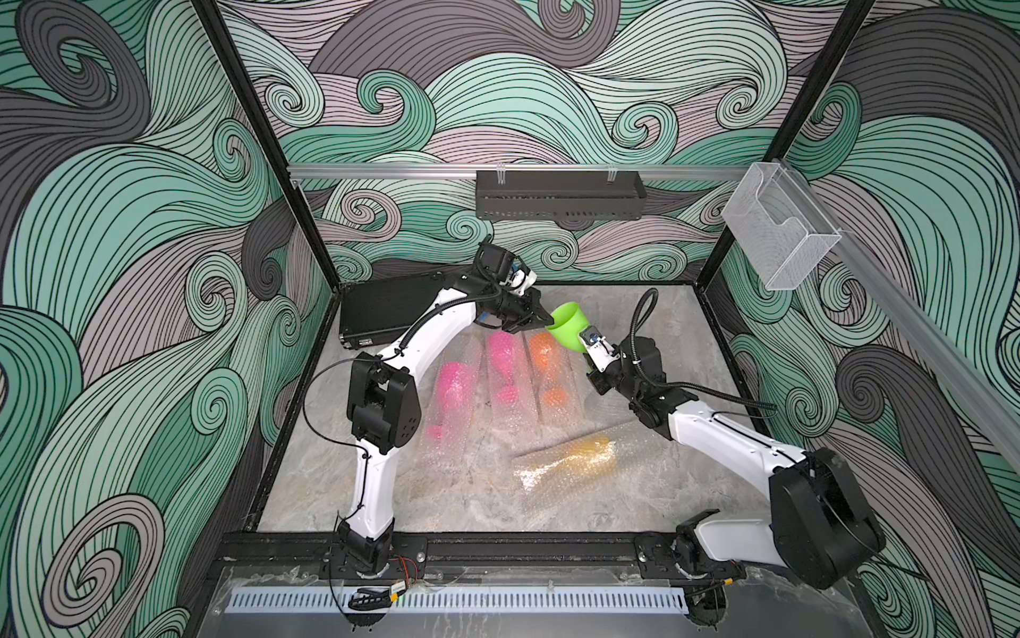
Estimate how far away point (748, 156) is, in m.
0.964
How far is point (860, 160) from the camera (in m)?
0.743
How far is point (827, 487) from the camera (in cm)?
46.5
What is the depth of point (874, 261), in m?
0.697
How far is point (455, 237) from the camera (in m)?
1.160
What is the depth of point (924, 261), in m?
0.624
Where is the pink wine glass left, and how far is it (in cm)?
(456, 379), 91.5 cm
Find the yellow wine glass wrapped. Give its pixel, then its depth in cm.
(597, 455), 79.4 cm
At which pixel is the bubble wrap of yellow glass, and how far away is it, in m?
(627, 462), 0.803 m
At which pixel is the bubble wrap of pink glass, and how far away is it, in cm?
(450, 433), 84.5 cm
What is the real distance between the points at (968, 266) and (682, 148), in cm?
56.0
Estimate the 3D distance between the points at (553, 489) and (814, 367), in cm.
62.9
